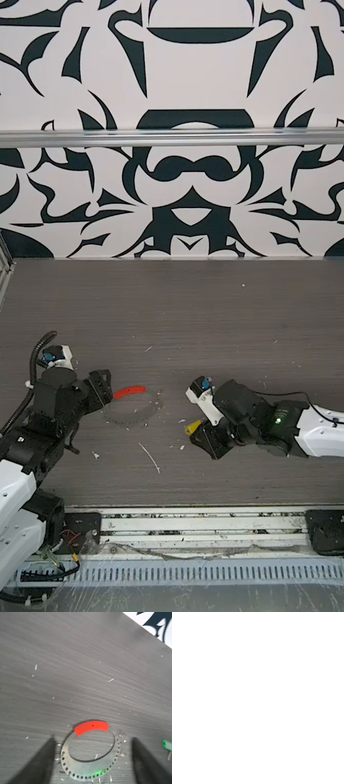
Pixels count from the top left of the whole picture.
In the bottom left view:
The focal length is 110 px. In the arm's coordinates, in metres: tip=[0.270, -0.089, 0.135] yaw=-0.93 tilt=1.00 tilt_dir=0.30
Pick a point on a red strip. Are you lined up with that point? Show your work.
Red strip: at (91, 727)
Where the gripper would land if lowered vertically: (58, 742)
Error right in the picture ~ 0.066 m
Error up in the picture ~ 0.025 m
Picture right, in the arm's axes = (cos(yaw), sin(yaw)) = (cos(-0.93), sin(-0.93)) = (0.598, -0.802)
Picture up, in the arm's axes = (-sin(yaw), cos(yaw)) = (0.802, 0.598)
Move = error right * picture right + error up * picture up = 0.066 * (0.598, -0.802) + 0.025 * (0.802, 0.598) = (0.060, -0.038) m
Target = tip + move = (0.270, -0.089) + (0.060, -0.038) = (0.330, -0.127) m
Distance to move = sqrt(0.060**2 + (-0.038)**2) = 0.071 m
Lined up (within 0.02 m)? 0.071 >= 0.02, so no
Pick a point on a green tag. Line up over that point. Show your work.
Green tag: at (168, 745)
Where the gripper would land if lowered vertically: (58, 742)
Error right in the picture ~ 0.320 m
Error up in the picture ~ -0.013 m
Picture right, in the arm's axes = (cos(yaw), sin(yaw)) = (cos(-0.93), sin(-0.93)) = (0.598, -0.802)
Picture up, in the arm's axes = (-sin(yaw), cos(yaw)) = (0.802, 0.598)
Move = error right * picture right + error up * picture up = 0.320 * (0.598, -0.802) + (-0.013) * (0.802, 0.598) = (0.181, -0.264) m
Target = tip + move = (0.270, -0.089) + (0.181, -0.264) = (0.451, -0.353) m
Distance to move = sqrt(0.181**2 + (-0.264)**2) = 0.320 m
Lined up already (within 0.02 m)? 0.320 >= 0.02, so no
